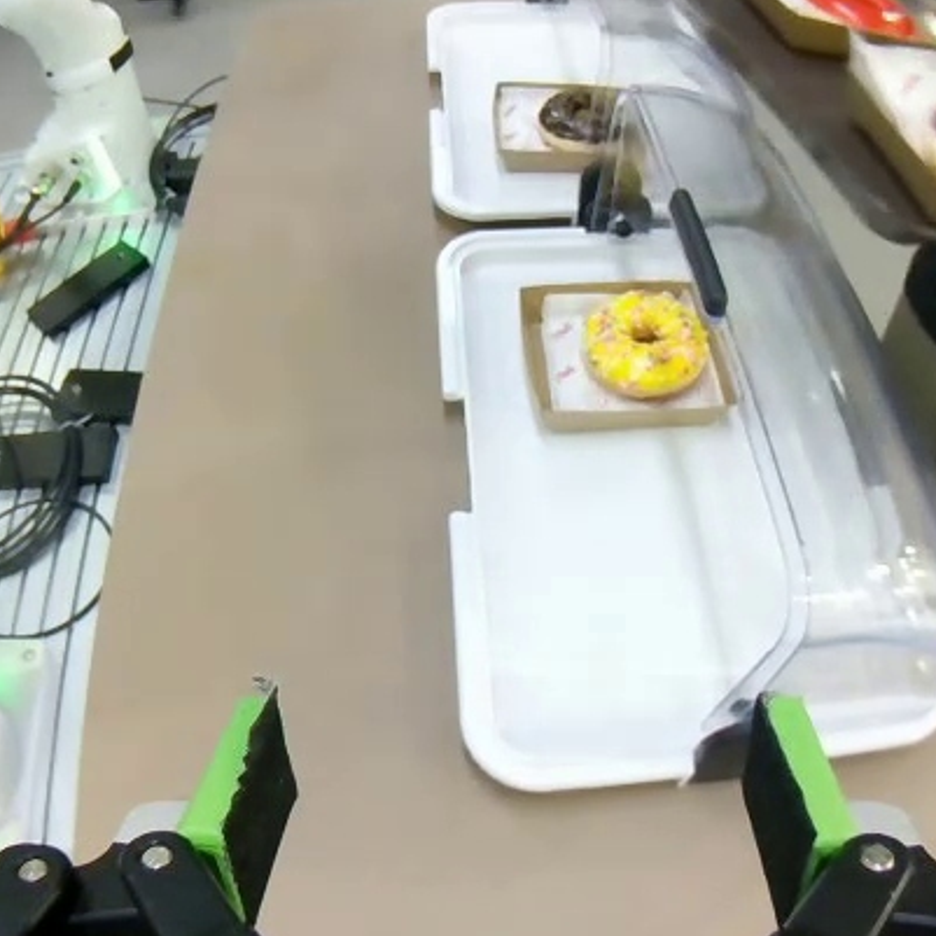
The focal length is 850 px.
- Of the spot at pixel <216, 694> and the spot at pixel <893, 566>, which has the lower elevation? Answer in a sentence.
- Of the spot at pixel <216, 694> and the spot at pixel <893, 566>, the spot at pixel <216, 694> is lower.
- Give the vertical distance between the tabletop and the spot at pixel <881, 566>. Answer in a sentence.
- The spot at pixel <881, 566> is 17.4 cm above the tabletop.
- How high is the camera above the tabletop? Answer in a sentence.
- The lens's height over the tabletop is 48.2 cm.
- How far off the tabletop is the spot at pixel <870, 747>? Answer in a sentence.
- The spot at pixel <870, 747> is 2.0 cm above the tabletop.
